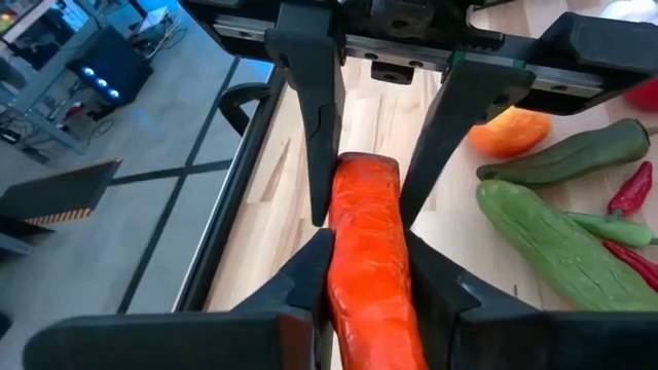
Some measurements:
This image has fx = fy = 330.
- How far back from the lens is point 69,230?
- ~229.8cm.
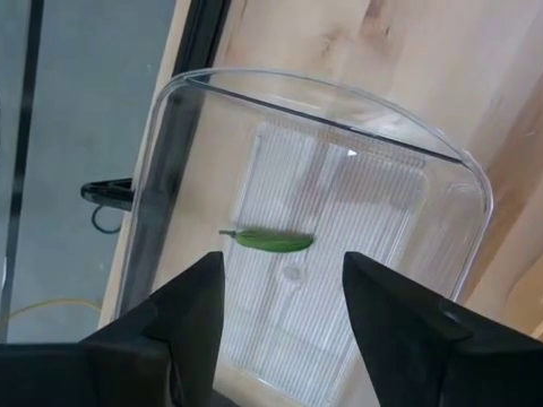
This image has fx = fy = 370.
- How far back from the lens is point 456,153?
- ~23.0cm.
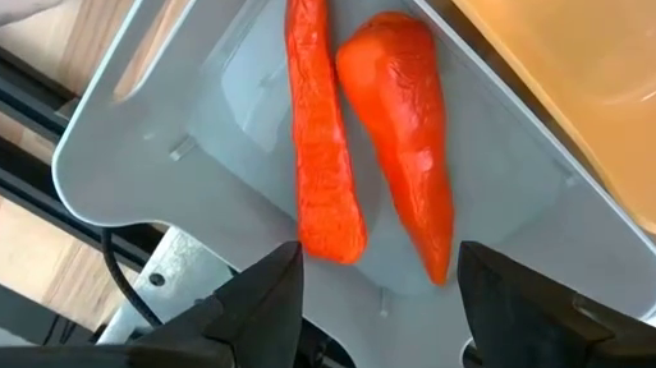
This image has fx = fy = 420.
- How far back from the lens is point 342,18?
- ~18.5cm.
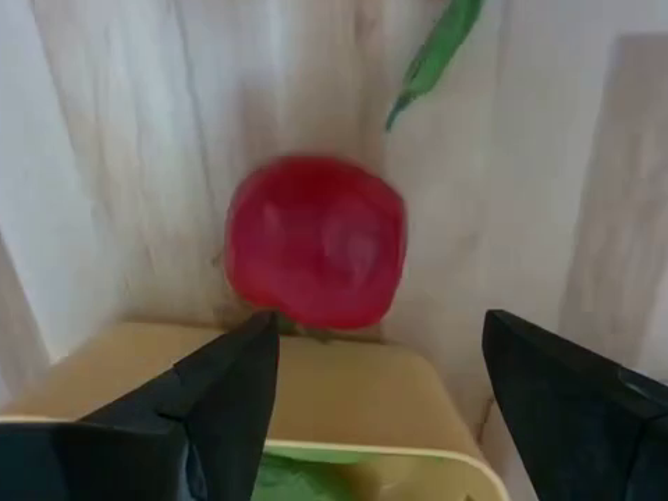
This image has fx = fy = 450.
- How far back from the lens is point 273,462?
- ~22.6cm.
